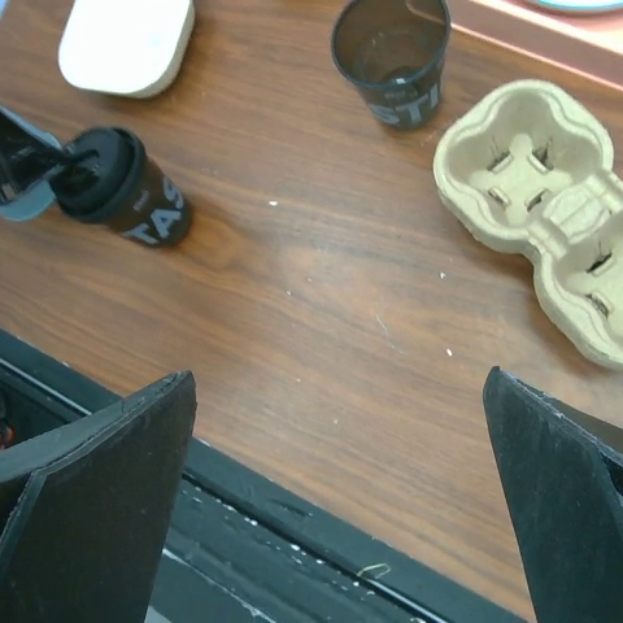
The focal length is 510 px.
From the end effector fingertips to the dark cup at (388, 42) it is 37.3 centimetres.
